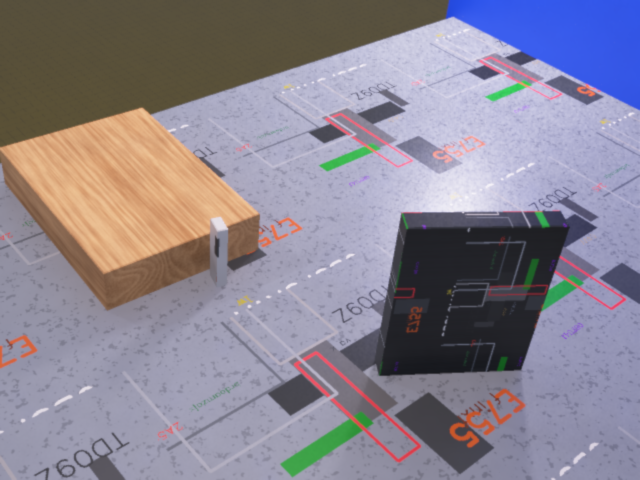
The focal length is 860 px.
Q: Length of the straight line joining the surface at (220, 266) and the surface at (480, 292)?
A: 0.215 m
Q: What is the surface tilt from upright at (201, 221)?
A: 90 deg
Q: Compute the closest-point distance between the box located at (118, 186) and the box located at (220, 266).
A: 0.006 m
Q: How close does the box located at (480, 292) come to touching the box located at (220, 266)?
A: 0.141 m
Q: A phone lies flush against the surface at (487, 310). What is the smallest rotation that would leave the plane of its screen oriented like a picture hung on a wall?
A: 0 deg
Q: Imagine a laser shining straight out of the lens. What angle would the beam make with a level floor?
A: 38 deg
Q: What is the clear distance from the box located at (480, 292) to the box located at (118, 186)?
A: 0.157 m
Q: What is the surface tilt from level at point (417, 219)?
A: 0 deg
